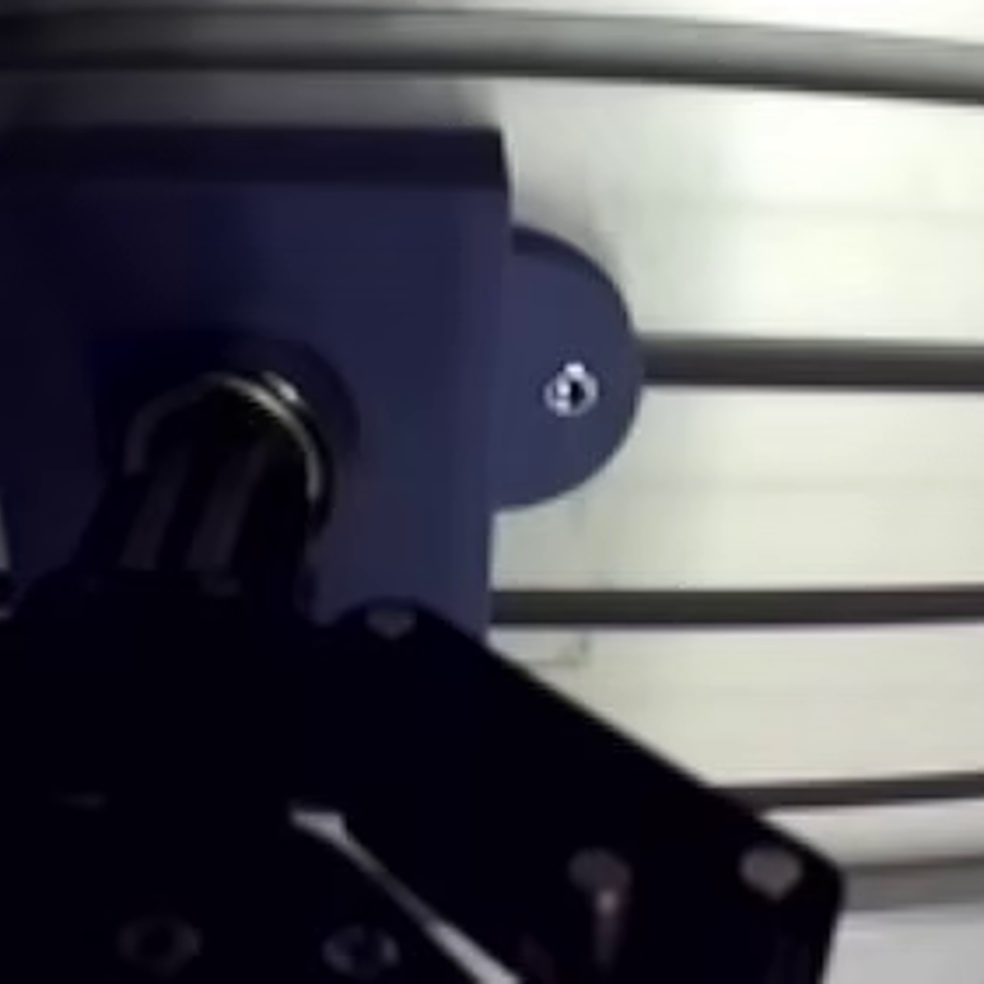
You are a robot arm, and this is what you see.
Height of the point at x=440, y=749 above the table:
10.2 cm
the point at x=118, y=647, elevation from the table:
9.3 cm
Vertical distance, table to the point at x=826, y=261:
0.0 cm
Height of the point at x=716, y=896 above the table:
12.3 cm
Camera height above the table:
18.6 cm
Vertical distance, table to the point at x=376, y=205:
2.5 cm
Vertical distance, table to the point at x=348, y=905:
12.5 cm
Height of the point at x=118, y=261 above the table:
2.4 cm
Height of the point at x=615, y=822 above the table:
11.4 cm
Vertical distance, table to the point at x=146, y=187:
2.3 cm
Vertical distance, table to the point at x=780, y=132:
0.0 cm
